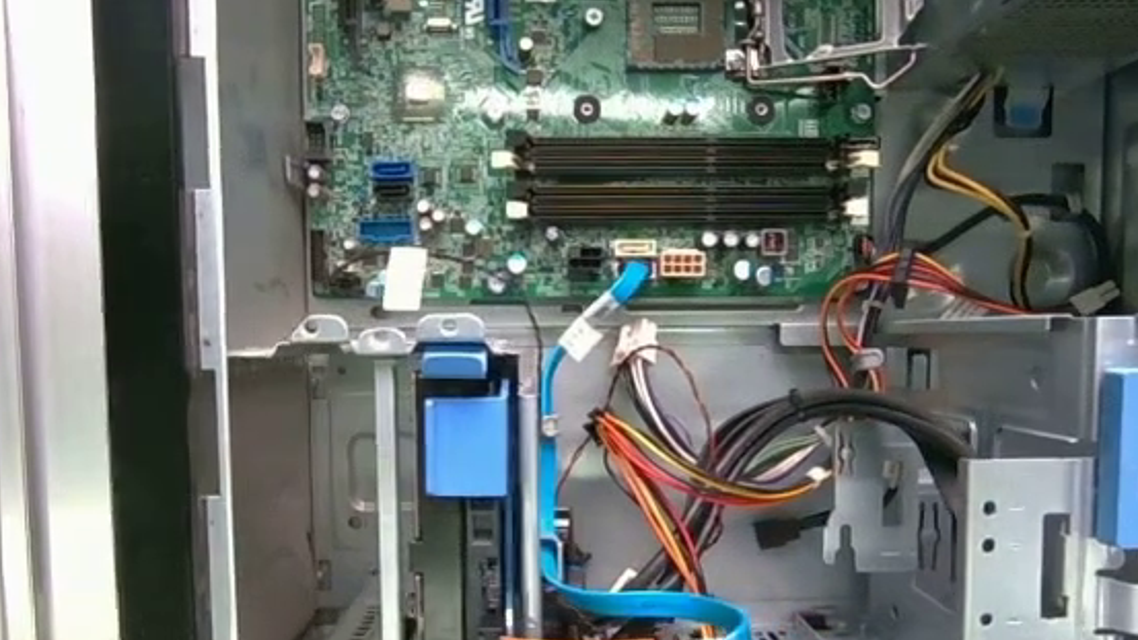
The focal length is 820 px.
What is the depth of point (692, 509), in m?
0.312
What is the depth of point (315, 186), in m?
0.337
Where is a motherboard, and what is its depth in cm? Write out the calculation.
Pixel: (536, 110)
Endpoints: (305, 94), (873, 94)
Apparent size = 873 − 305 = 568 px
Actual size ≈ 24.3 cm
Depth = focal length × actual size / apparent size = 820 × 24.3 / 568 = 35.1 cm
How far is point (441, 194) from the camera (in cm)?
34.8
